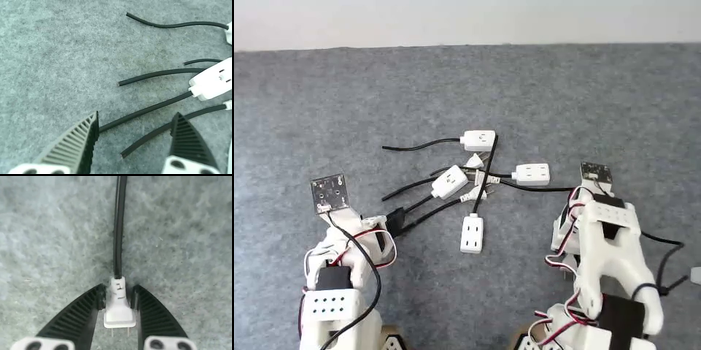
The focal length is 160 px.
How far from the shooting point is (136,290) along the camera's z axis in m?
0.114

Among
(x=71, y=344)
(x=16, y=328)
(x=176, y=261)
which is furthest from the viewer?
(x=16, y=328)

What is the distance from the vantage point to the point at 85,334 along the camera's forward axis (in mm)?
86

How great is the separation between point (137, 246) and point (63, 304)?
74mm

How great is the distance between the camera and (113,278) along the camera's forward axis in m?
0.113

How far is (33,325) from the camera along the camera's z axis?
143 mm

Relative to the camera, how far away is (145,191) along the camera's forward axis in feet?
0.295

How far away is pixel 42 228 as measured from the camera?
0.102 meters

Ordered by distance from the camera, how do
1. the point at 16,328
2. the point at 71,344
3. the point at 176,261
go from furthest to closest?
1. the point at 16,328
2. the point at 176,261
3. the point at 71,344

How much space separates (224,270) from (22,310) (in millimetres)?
155

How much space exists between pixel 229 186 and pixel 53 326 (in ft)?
0.391

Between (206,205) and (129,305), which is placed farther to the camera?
(129,305)

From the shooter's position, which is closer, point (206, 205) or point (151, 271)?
point (206, 205)

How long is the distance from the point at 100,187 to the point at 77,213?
0.78 inches

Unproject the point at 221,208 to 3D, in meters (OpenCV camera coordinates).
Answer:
(0.060, -0.030, 0.093)

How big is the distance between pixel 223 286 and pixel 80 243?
10.4cm

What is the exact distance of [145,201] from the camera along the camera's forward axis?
3.64 inches

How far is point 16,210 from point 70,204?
34mm

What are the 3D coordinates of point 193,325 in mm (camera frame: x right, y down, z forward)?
(65, 53, 136)

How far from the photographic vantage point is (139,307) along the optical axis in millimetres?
100

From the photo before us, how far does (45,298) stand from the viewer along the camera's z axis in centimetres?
12.9

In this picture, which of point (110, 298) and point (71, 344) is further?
point (110, 298)

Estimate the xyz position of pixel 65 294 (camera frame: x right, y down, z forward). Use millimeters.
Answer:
(-37, 25, 126)
